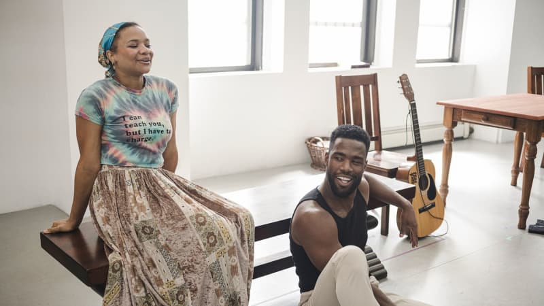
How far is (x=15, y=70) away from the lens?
3832 mm

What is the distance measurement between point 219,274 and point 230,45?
128 inches

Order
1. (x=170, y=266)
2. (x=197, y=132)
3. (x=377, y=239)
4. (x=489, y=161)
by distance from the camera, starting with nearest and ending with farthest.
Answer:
1. (x=170, y=266)
2. (x=377, y=239)
3. (x=197, y=132)
4. (x=489, y=161)

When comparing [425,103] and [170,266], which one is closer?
[170,266]

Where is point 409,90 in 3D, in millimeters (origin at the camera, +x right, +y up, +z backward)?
(859, 392, -3619)

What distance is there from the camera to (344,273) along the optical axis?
186 cm

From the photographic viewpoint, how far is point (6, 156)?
3.90m

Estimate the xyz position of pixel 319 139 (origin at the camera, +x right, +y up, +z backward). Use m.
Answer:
(0.43, 0.13, -5.33)

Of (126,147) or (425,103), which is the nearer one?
(126,147)

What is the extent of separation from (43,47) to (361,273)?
286cm

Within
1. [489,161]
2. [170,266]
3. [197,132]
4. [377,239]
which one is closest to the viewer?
[170,266]

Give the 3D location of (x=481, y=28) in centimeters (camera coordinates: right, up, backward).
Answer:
(243, 145, -675)

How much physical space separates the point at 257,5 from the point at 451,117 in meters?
2.07

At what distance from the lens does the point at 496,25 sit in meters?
6.59

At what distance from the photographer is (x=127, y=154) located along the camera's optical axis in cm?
216

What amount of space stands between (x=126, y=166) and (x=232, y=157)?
2899mm

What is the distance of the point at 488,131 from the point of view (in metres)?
6.84

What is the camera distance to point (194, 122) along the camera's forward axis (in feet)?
15.7

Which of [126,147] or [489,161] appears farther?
[489,161]

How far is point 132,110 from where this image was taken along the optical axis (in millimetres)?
2158

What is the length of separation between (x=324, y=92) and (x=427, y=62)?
184 cm

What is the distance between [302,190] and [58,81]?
1.82 m

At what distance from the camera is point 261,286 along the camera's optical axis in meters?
2.97
